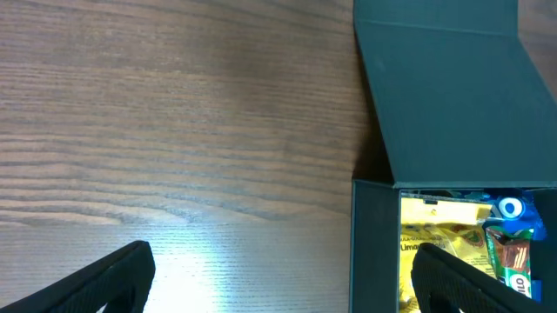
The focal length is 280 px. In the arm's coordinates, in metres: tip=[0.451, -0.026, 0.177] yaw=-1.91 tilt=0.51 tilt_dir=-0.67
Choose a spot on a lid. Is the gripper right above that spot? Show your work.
Lid: at (466, 108)
Where the gripper would land: (245, 194)
Error right in the picture ~ 0.197 m
Error up in the picture ~ 0.083 m
Picture right, in the arm's axes = (cos(yaw), sin(yaw)) = (cos(-1.91), sin(-1.91)) = (-0.333, -0.943)
Picture up, in the arm's axes = (-sin(yaw), cos(yaw)) = (0.943, -0.333)
Move = error right * picture right + error up * picture up = 0.197 * (-0.333, -0.943) + 0.083 * (0.943, -0.333) = (0.013, -0.213) m
New position = tip + move = (0.451, -0.026) + (0.013, -0.213) = (0.464, -0.239) m
Length of the move = sqrt(0.013**2 + (-0.213)**2) = 0.213 m
Lined up (within 0.02 m)? 0.213 >= 0.02, so no
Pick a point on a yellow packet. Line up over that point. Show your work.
Yellow packet: at (459, 238)
Where the gripper would land: (245, 194)
Error right in the picture ~ 0.181 m
Error up in the picture ~ -0.033 m
Picture right, in the arm's axes = (cos(yaw), sin(yaw)) = (cos(-1.91), sin(-1.91)) = (-0.333, -0.943)
Picture up, in the arm's axes = (-sin(yaw), cos(yaw)) = (0.943, -0.333)
Move = error right * picture right + error up * picture up = 0.181 * (-0.333, -0.943) + (-0.033) * (0.943, -0.333) = (-0.091, -0.160) m
New position = tip + move = (0.451, -0.026) + (-0.091, -0.160) = (0.360, -0.186) m
Length of the move = sqrt((-0.091)**2 + (-0.160)**2) = 0.184 m
Already lined up (within 0.02 m)? 0.184 >= 0.02, so no
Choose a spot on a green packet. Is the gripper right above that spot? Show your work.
Green packet: at (507, 246)
Where the gripper would land: (245, 194)
Error right in the picture ~ 0.216 m
Error up in the picture ~ -0.037 m
Picture right, in the arm's axes = (cos(yaw), sin(yaw)) = (cos(-1.91), sin(-1.91)) = (-0.333, -0.943)
Picture up, in the arm's axes = (-sin(yaw), cos(yaw)) = (0.943, -0.333)
Move = error right * picture right + error up * picture up = 0.216 * (-0.333, -0.943) + (-0.037) * (0.943, -0.333) = (-0.107, -0.191) m
New position = tip + move = (0.451, -0.026) + (-0.107, -0.191) = (0.344, -0.217) m
Length of the move = sqrt((-0.107)**2 + (-0.191)**2) = 0.219 m
Lined up (within 0.02 m)? 0.219 >= 0.02, so no
